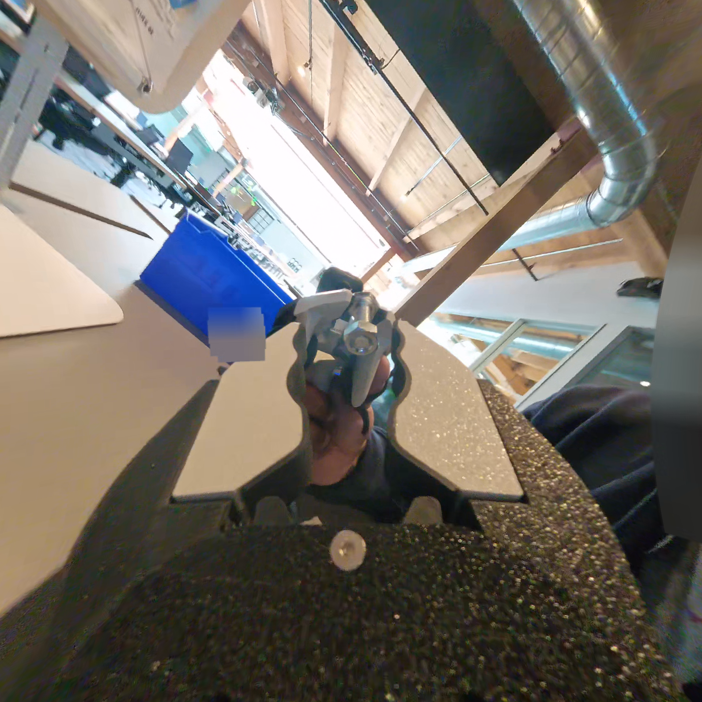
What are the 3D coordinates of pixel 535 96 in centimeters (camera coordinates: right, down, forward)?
(125.2, -172.5, 199.5)

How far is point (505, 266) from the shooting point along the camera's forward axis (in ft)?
14.546

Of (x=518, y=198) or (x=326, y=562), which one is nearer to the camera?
(x=326, y=562)

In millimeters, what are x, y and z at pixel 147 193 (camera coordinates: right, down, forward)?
(-2965, -2289, 4292)

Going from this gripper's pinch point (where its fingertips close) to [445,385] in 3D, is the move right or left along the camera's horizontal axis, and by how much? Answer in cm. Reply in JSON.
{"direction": "right", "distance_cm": 2.9}

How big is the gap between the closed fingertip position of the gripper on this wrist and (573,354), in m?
2.882

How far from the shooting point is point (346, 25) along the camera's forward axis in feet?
9.662

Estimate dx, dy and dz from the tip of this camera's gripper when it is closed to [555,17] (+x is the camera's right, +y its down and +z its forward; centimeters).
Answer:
(99.4, -161.0, 128.7)

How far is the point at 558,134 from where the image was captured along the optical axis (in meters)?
2.036

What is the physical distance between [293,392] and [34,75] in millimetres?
300

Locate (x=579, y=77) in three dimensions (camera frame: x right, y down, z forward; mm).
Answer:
(1175, -1404, 1513)

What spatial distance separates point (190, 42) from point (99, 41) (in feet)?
0.341

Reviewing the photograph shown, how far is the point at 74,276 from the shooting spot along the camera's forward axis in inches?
9.88

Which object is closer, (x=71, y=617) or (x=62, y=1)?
(x=71, y=617)

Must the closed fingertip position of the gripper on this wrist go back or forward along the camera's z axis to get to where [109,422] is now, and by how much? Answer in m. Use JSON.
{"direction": "forward", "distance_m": 0.030}

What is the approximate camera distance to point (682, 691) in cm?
18.8

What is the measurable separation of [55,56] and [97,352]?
20.4 centimetres

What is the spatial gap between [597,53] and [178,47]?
84.80 inches

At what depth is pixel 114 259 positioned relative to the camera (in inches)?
13.76

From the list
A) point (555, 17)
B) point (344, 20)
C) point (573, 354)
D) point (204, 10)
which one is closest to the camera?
point (204, 10)

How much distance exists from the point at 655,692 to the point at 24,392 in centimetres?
23.1

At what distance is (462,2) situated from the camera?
1837 millimetres

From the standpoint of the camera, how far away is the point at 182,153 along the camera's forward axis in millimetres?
4021

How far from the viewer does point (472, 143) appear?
202.0cm

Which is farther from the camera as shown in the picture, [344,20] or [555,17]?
[344,20]

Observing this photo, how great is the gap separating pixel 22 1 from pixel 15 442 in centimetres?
506.9

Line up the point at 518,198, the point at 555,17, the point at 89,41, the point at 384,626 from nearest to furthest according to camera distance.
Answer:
the point at 384,626
the point at 89,41
the point at 555,17
the point at 518,198
